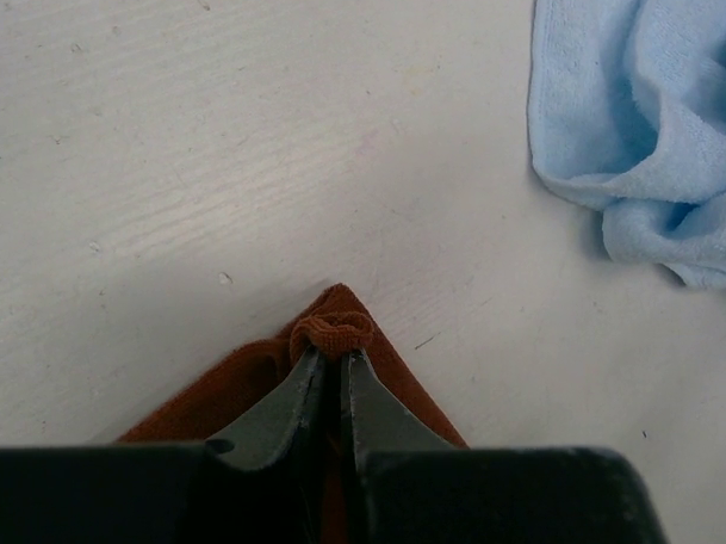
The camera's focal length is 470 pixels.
measured depth of the surface at (491, 518) - 3.1 cm.
the surface at (689, 270) z-depth - 23.6 cm.
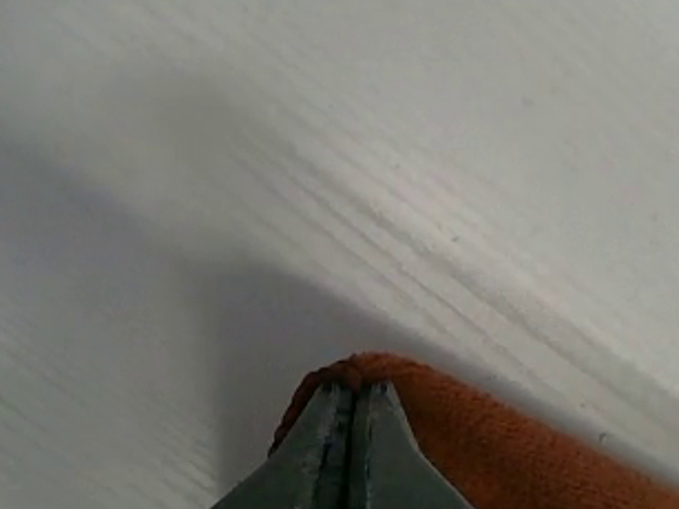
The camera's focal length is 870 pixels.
measured depth of the surface at (328, 423) - 11.8 cm.
the surface at (312, 255) z-depth - 19.6 cm.
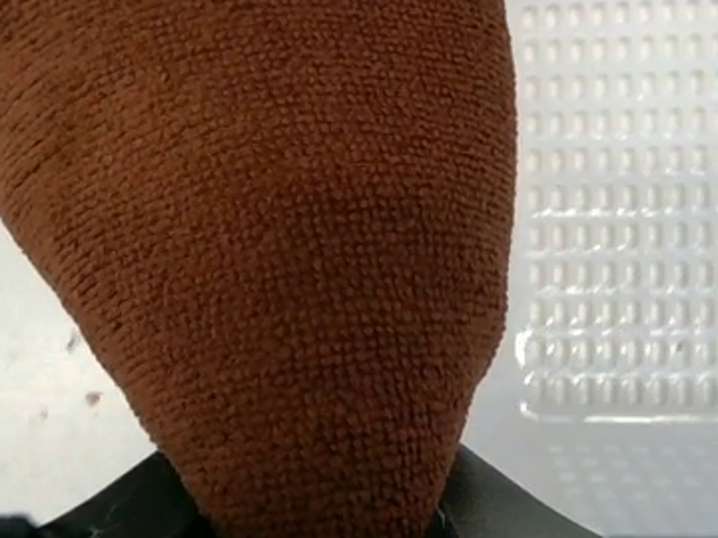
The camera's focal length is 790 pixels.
measured depth of the surface at (194, 269) - 8.4 cm.
the surface at (14, 212) z-depth - 9.3 cm.
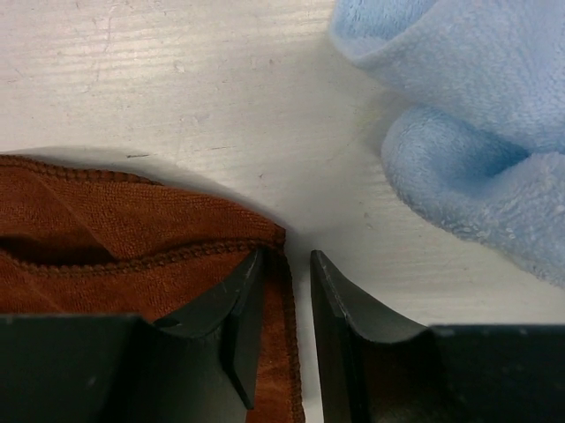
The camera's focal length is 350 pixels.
measured depth of the surface at (496, 379) - 3.0 cm.
the surface at (7, 241) z-depth - 15.9 cm.
